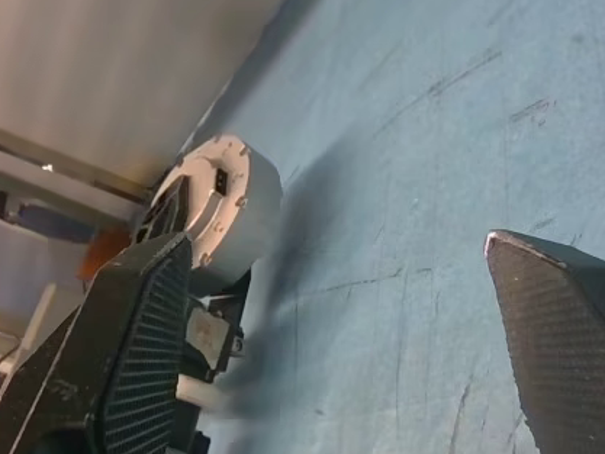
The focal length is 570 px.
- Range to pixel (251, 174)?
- 305 mm
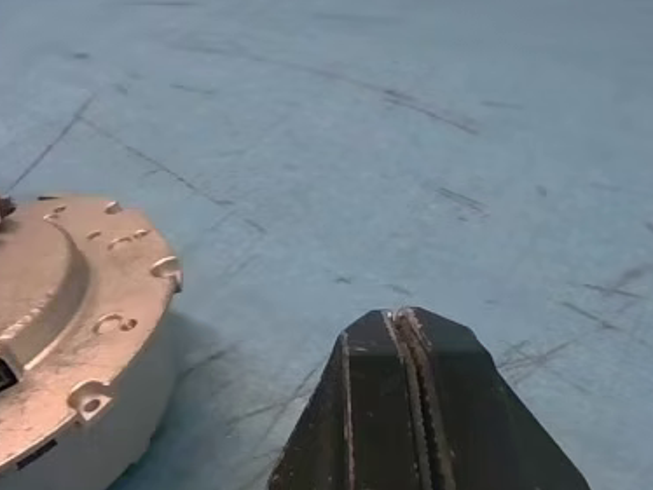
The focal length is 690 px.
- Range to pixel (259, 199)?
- 234 mm
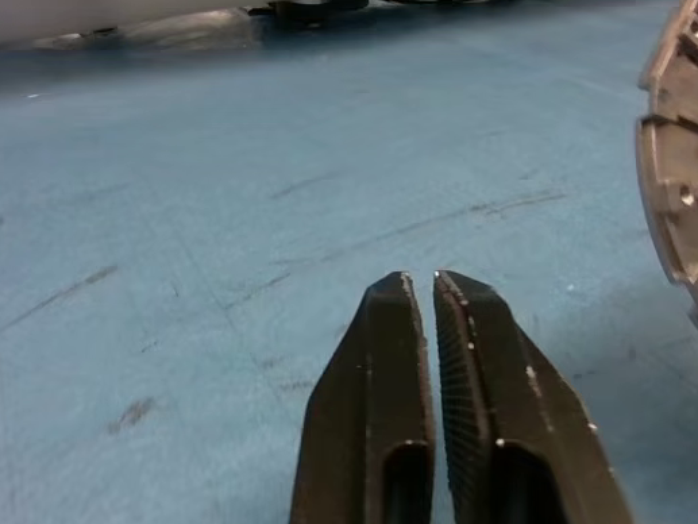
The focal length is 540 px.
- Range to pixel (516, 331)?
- 80 mm
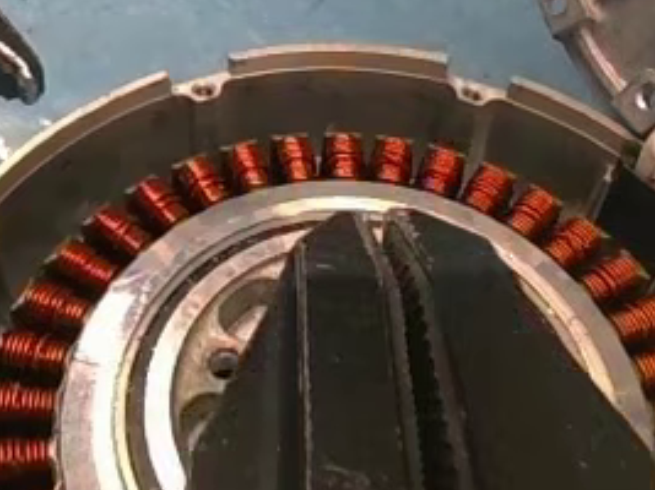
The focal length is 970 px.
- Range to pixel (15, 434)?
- 104 mm
